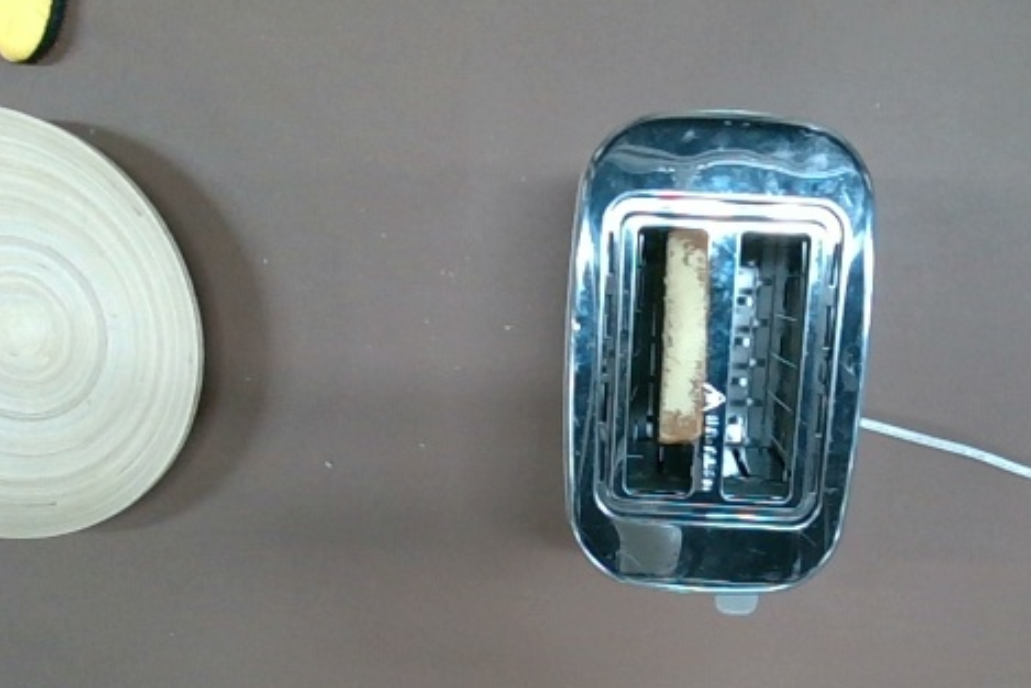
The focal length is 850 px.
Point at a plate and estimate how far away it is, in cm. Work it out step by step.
Location: (64, 308)
Edge pixels: (65, 132), (65, 533)
Apparent span = 533 − 132 = 401 px
Actual span ≈ 28.8 cm
Depth = focal length × actual span ÷ apparent span = 850 × 28.8 ÷ 401 = 61.0 cm
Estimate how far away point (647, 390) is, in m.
0.463
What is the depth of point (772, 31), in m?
0.572
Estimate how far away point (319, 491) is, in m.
0.648
